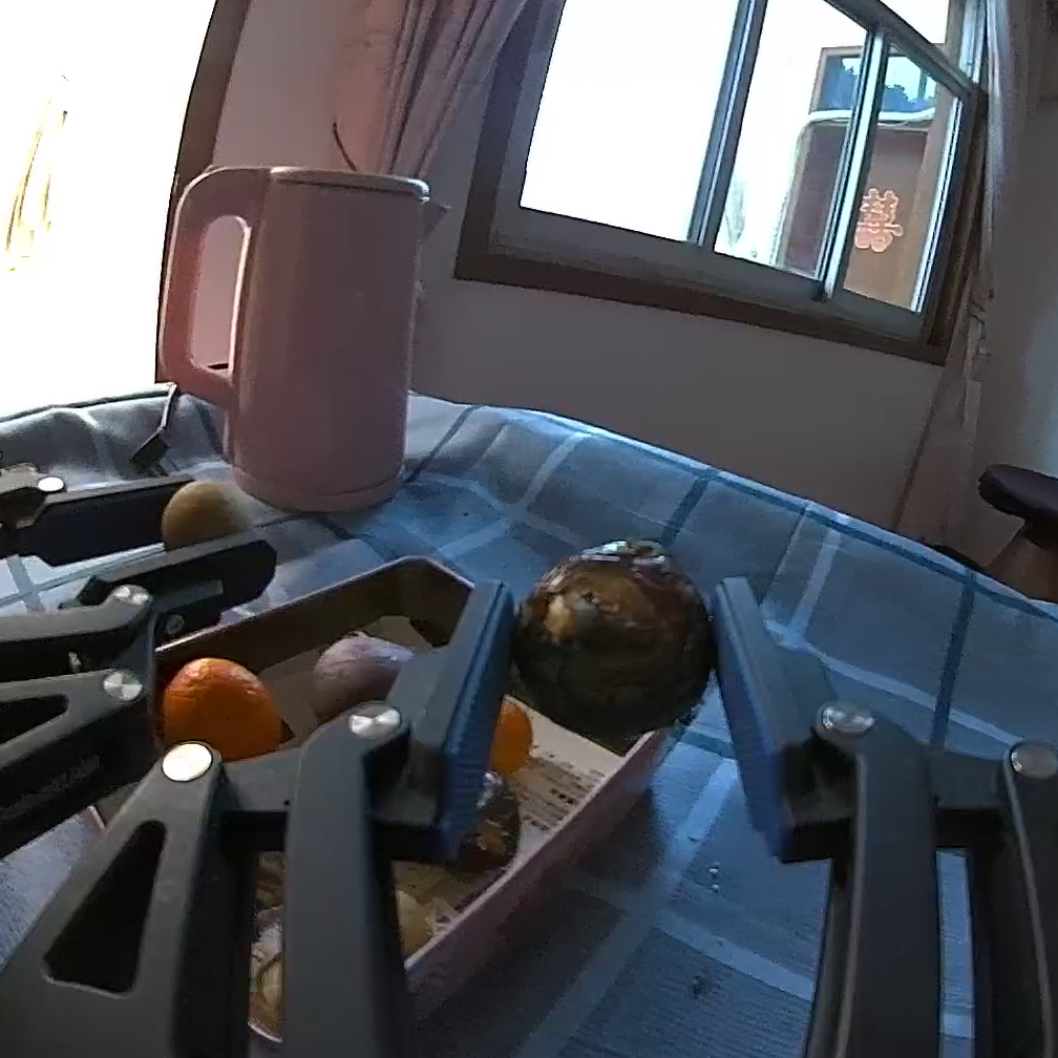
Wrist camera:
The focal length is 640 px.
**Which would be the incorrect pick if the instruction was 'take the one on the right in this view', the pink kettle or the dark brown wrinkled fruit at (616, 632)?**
The pink kettle.

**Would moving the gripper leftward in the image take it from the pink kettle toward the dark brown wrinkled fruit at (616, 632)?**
No.

